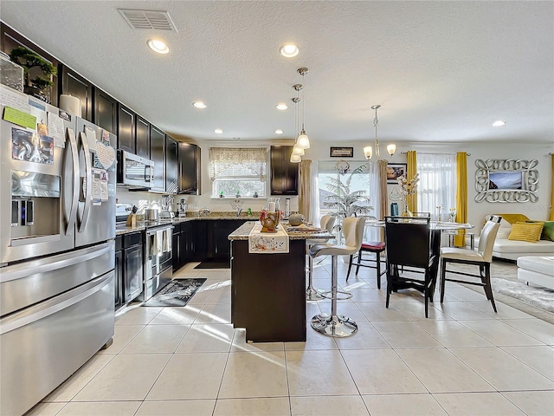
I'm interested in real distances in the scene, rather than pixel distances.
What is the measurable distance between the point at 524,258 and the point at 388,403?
3.52 m

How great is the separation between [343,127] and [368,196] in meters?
1.91

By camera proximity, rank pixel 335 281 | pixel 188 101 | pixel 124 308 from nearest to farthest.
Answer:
pixel 335 281 < pixel 124 308 < pixel 188 101

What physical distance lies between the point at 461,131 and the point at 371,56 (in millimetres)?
3697

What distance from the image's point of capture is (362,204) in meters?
5.81

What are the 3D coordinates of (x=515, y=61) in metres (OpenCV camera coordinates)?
(2.36, -1.45, 2.46)

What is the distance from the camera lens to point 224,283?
367cm

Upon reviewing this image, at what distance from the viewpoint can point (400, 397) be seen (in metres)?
1.51

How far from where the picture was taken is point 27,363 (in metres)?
1.34

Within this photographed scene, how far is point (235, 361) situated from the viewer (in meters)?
1.86

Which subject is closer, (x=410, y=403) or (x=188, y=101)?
(x=410, y=403)

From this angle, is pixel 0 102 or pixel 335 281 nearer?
pixel 0 102

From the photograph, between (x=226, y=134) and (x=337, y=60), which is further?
(x=226, y=134)

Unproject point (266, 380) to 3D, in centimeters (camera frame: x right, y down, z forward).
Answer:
(-7, 115, 167)

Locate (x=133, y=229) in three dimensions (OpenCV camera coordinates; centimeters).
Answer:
(-165, 24, 287)

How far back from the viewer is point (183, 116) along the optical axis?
404 centimetres

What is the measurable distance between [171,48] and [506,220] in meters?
7.06

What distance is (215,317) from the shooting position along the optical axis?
2578 mm

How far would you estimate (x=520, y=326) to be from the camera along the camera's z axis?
94.0 inches

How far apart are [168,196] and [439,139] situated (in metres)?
6.01

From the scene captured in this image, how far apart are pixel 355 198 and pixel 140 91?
4376 mm

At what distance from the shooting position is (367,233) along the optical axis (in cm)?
589

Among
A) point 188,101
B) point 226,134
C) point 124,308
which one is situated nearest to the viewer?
point 124,308
